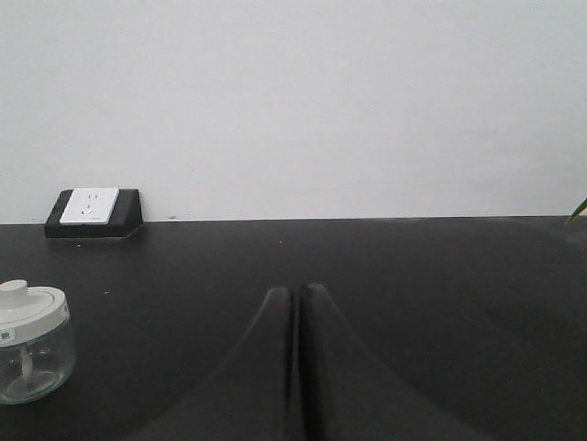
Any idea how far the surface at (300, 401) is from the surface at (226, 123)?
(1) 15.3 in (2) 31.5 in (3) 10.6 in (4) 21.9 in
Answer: (2) 31.5 in
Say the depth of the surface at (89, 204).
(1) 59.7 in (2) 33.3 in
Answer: (2) 33.3 in
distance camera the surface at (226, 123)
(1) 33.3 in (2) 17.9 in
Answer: (1) 33.3 in
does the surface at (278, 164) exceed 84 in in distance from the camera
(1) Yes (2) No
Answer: (2) No
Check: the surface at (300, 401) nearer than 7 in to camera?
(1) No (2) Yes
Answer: (2) Yes
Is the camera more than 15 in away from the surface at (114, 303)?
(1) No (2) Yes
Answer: (2) Yes
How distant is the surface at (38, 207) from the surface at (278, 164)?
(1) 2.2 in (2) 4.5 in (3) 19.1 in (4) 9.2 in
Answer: (3) 19.1 in
